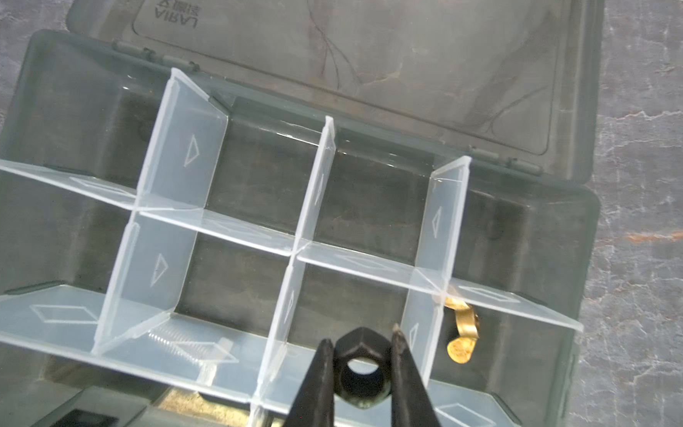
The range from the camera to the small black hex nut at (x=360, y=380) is 0.089 m.
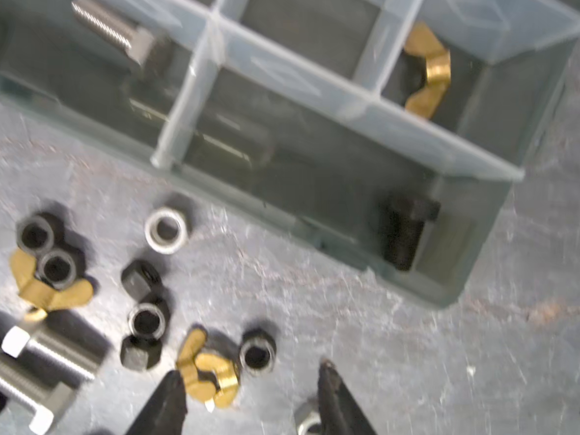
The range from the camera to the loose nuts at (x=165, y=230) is 0.188 m.
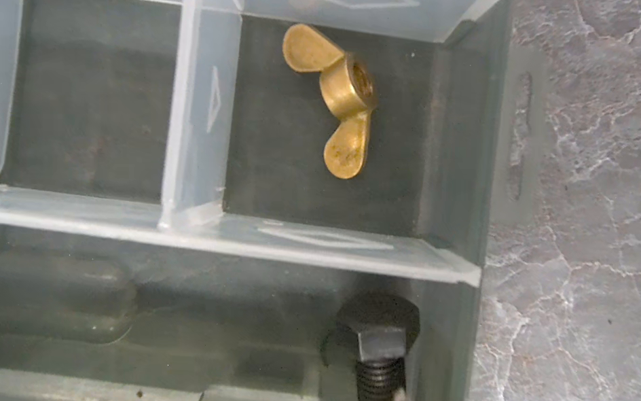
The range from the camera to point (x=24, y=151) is 0.156 m.
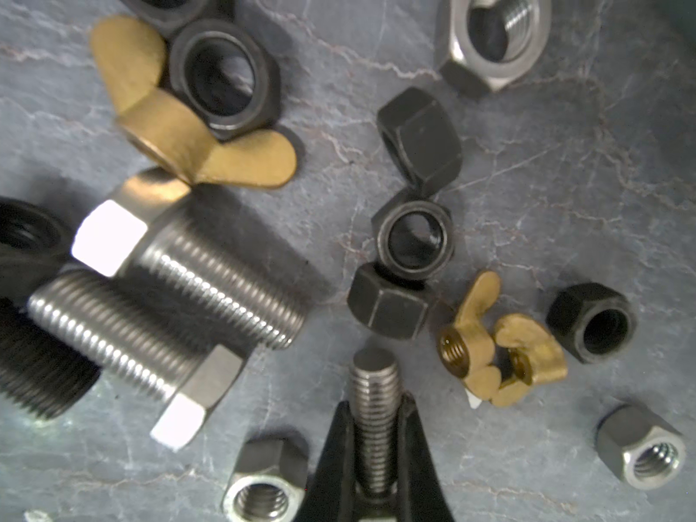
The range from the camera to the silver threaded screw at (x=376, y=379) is 0.079 m.
